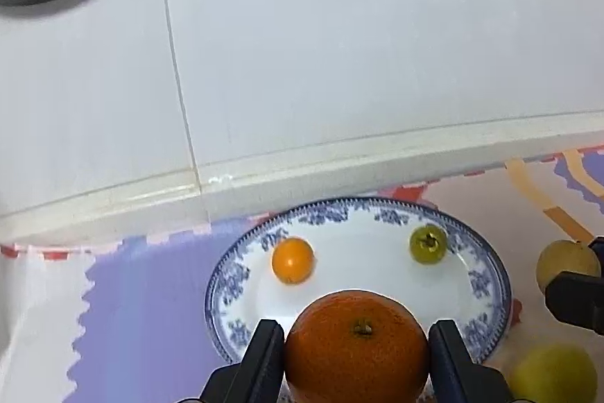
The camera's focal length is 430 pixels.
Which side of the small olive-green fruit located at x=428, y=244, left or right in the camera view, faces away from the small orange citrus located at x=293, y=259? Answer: Right.
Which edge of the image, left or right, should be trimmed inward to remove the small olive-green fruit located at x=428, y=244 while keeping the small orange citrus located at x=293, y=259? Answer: Right.
